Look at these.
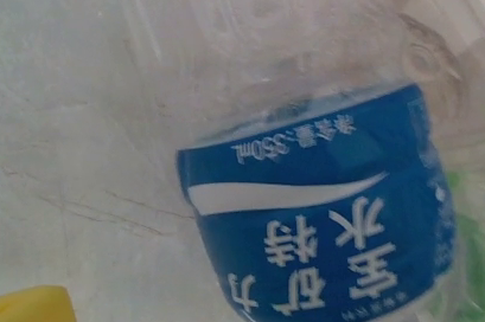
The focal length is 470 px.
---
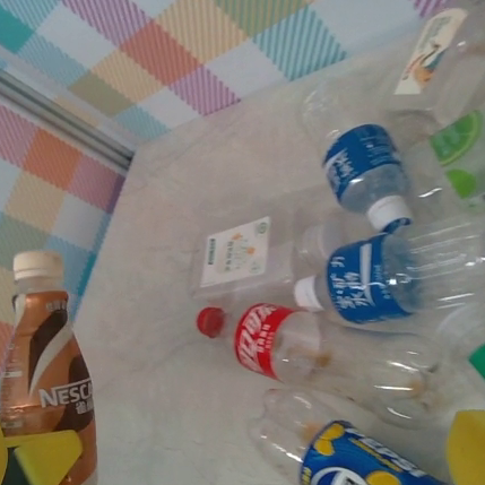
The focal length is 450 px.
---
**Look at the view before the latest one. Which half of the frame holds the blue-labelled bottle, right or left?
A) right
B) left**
A)

